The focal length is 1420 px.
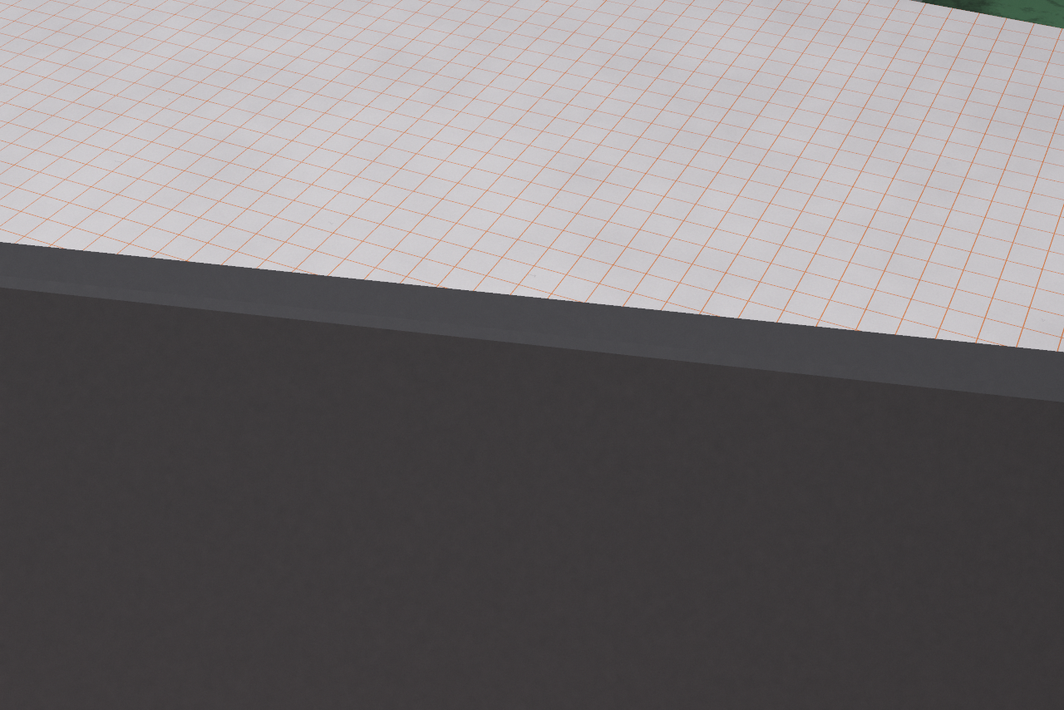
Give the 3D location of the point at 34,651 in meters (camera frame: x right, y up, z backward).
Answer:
(-0.082, -0.049, -0.235)

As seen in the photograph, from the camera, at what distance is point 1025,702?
0.20m

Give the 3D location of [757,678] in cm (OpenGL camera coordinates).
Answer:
(3.2, -4.7, -20.5)

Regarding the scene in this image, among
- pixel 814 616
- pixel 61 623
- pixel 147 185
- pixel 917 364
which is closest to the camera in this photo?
pixel 917 364

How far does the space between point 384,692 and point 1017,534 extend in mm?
102

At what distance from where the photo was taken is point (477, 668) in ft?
0.71

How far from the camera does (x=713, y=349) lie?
162 millimetres

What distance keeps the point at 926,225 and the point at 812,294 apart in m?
0.07

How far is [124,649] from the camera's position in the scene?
9.05 inches

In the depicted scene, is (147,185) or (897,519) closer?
(897,519)

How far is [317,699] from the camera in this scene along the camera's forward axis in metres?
0.23

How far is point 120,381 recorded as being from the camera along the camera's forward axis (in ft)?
0.60

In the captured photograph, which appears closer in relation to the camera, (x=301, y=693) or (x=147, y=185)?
(x=301, y=693)

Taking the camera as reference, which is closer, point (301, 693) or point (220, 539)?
point (220, 539)

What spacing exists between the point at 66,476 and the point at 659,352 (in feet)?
0.29

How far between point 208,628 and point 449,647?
0.04 metres

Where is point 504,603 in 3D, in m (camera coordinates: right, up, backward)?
(-0.004, -0.035, -0.202)

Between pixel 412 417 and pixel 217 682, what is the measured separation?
80mm

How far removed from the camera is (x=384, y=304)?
0.553 ft

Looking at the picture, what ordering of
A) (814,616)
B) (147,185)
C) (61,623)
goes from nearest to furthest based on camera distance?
(814,616)
(61,623)
(147,185)

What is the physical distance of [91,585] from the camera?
21.8 centimetres

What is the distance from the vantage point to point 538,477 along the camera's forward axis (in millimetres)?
181
